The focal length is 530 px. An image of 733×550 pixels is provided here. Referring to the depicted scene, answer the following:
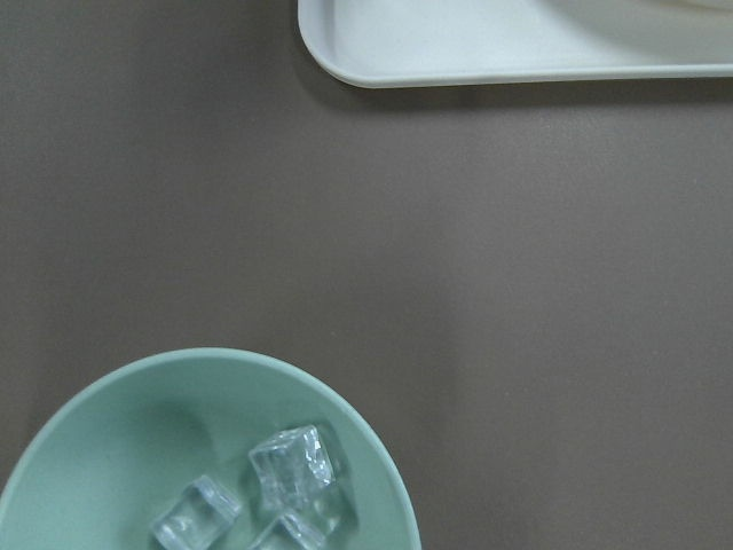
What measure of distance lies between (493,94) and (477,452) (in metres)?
0.157

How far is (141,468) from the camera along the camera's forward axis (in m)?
0.206

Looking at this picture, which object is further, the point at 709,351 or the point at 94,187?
the point at 94,187

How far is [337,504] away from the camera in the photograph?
20.8 centimetres

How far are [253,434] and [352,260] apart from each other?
0.272 feet

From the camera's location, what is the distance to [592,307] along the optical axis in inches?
8.83

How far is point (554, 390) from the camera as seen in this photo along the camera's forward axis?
0.220m

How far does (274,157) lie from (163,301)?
0.265 ft

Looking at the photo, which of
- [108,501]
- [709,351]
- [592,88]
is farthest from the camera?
[592,88]

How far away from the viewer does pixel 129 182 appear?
241 mm

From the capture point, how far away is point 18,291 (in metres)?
0.235

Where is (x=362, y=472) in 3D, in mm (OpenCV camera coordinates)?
(-2, 75, 200)

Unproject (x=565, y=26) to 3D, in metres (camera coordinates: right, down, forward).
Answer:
(0.090, -0.113, 0.242)

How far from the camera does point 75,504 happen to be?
7.34 inches

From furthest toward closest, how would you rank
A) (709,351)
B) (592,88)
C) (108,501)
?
(592,88) > (709,351) > (108,501)

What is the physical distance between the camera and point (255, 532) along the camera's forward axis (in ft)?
0.694

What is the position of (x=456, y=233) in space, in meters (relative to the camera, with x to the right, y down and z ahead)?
(0.039, -0.018, 0.232)

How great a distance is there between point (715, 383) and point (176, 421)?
8.62 inches

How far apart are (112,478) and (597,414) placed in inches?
7.54

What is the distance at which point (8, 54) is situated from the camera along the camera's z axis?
0.254 metres

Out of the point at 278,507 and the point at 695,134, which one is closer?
the point at 278,507

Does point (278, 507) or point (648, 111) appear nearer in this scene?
point (278, 507)

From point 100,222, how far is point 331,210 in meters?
0.105
